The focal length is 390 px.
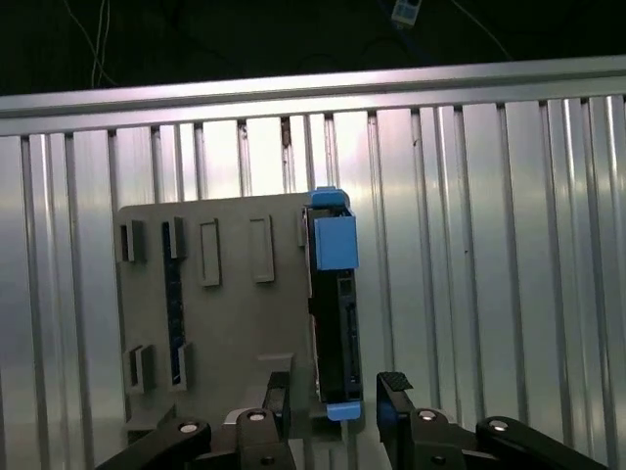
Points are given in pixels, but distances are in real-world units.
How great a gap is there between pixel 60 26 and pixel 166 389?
1.357 m

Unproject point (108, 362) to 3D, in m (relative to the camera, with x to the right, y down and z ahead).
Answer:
(-0.185, 0.113, 0.352)

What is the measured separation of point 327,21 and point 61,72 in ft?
2.791

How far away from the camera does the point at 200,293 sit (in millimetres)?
343

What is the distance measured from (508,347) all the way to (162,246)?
0.319 metres

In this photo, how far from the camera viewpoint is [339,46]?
3.924 ft

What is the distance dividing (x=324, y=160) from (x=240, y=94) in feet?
0.322

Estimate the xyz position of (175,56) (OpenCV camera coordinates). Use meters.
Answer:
(-0.422, -0.572, 1.204)

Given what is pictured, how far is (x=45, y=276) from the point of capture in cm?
35.3

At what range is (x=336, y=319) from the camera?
0.646ft

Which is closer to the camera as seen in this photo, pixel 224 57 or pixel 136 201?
pixel 136 201

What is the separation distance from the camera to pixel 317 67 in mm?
1197

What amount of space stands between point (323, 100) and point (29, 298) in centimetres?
32.4

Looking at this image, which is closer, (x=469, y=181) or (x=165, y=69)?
(x=469, y=181)

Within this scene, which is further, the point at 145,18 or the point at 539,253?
the point at 145,18

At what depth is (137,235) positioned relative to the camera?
1.086 feet

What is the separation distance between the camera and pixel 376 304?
35.3 cm

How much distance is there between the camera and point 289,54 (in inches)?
47.18

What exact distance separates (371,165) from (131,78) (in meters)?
1.135

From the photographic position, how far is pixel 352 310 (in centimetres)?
19.8

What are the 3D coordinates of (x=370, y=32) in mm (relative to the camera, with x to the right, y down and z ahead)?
(184, -640, 1195)
